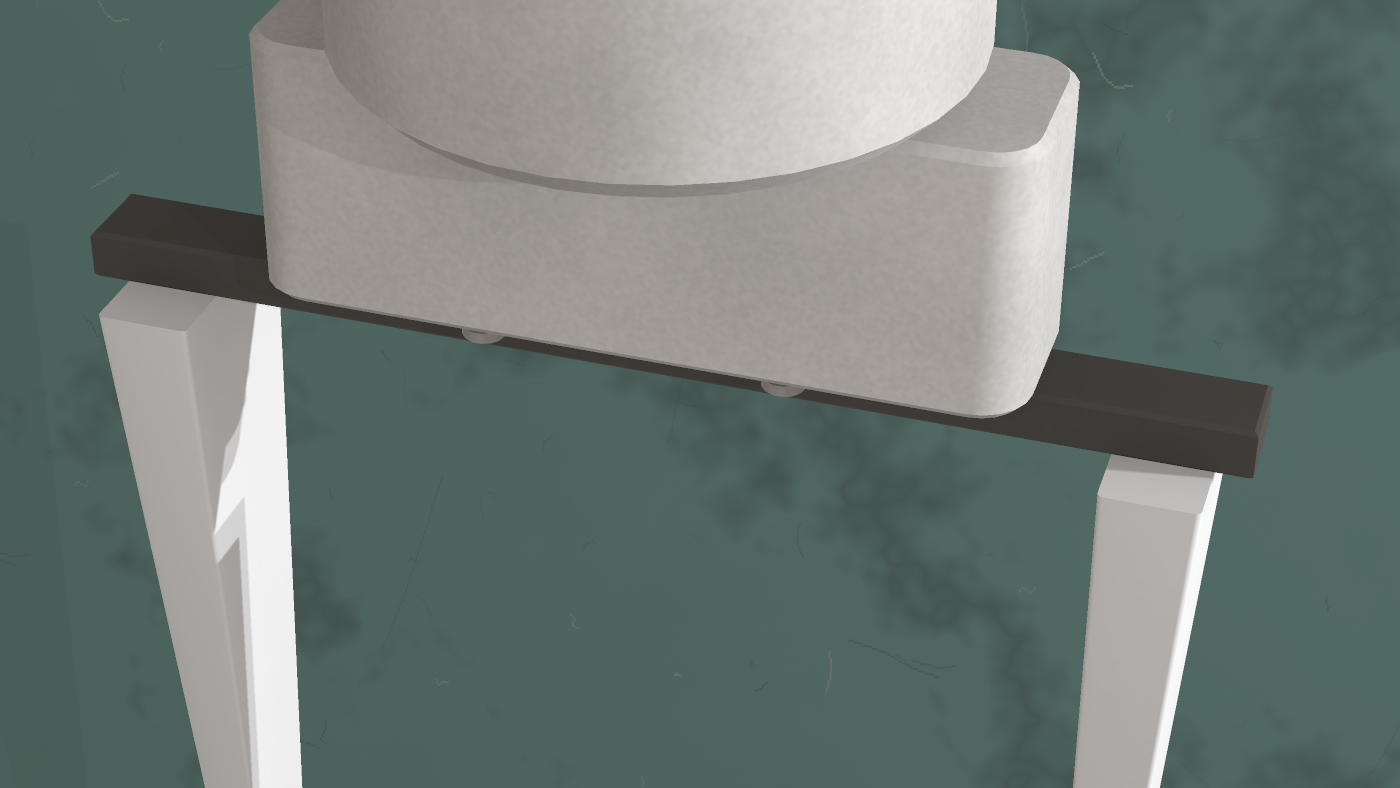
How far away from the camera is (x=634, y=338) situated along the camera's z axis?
32.0cm

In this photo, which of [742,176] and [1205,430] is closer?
[742,176]

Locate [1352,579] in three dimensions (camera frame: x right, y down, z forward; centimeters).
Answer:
(16.4, 4.7, 76.0)

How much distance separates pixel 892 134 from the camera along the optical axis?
0.292 meters

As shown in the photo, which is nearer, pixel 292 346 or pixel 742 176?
pixel 742 176

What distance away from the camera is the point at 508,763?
2.764 feet

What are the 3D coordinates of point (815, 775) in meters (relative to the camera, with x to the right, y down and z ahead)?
(0.031, 0.103, 0.817)

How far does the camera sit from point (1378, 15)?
0.721 m

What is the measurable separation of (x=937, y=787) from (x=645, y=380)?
13.4cm

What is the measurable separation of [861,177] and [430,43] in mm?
46

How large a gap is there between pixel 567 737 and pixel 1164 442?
534mm

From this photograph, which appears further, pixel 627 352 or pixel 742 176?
pixel 627 352

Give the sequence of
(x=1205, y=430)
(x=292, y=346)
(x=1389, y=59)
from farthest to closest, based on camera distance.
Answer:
(x=292, y=346) → (x=1389, y=59) → (x=1205, y=430)

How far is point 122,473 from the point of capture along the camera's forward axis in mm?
854

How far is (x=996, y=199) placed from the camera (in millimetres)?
299

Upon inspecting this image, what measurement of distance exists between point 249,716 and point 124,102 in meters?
0.473

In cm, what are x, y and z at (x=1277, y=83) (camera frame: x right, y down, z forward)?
(14.0, -7.5, 73.2)

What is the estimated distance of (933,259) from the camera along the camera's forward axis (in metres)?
0.304

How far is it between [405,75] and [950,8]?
0.173 feet

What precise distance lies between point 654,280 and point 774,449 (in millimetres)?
480

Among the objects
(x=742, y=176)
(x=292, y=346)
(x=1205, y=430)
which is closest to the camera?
(x=742, y=176)

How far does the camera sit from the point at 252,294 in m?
0.343

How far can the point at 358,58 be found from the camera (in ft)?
0.968
